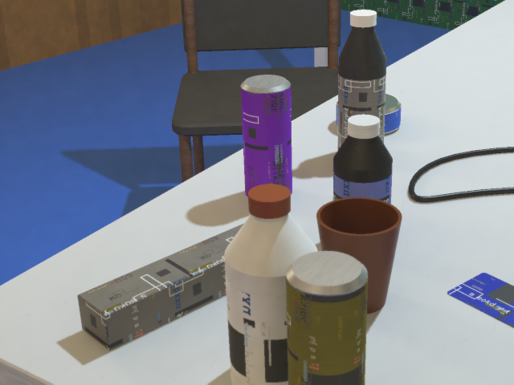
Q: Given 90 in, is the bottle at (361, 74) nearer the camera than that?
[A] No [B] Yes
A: B
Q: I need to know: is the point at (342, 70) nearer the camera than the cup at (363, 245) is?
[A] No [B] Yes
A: A
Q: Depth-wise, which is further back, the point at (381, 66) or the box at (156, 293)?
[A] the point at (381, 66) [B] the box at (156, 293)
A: A
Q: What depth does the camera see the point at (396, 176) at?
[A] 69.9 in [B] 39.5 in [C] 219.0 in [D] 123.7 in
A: B
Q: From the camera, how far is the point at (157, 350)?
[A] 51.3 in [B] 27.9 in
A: B
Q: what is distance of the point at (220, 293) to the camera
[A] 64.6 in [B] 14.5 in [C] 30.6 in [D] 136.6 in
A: C
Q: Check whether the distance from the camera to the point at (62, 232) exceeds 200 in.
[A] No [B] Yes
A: A
